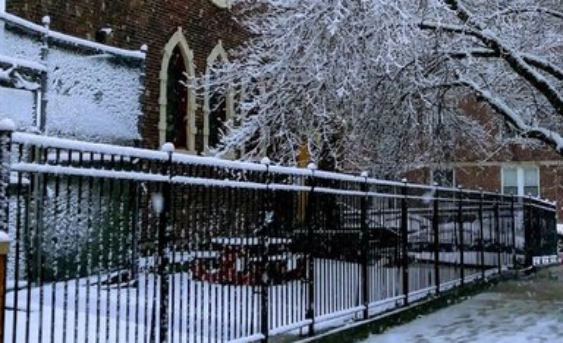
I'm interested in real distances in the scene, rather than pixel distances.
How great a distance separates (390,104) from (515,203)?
3734 mm

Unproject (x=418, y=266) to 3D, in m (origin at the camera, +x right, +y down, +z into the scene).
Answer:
(2.07, 1.43, 11.02)

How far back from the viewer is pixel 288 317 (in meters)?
7.79

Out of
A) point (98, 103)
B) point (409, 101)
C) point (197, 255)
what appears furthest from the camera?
point (409, 101)

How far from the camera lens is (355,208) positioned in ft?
29.8

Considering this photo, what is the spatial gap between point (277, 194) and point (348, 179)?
1.26 metres

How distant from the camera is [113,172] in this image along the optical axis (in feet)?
18.0

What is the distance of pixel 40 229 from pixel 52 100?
603cm

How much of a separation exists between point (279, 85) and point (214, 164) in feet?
28.7

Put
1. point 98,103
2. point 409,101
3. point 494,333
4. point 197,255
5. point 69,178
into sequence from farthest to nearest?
point 409,101 → point 98,103 → point 494,333 → point 197,255 → point 69,178

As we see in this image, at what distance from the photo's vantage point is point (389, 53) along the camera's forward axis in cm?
1147

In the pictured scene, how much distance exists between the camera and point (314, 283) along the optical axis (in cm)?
805

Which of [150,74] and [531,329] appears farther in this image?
[150,74]

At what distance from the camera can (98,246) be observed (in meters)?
5.61

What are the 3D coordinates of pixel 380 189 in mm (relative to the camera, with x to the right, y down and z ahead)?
(1351, 250, 9997)

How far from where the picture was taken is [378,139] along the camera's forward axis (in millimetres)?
16494

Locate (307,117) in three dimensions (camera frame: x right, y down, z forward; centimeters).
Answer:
(55, -113, 1566)

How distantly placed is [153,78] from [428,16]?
630 centimetres

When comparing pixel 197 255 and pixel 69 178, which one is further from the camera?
pixel 197 255

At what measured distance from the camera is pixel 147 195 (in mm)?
6029

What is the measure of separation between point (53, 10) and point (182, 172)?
8.31 metres

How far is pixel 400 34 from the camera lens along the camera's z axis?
1161 centimetres

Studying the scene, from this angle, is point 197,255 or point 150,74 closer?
point 197,255
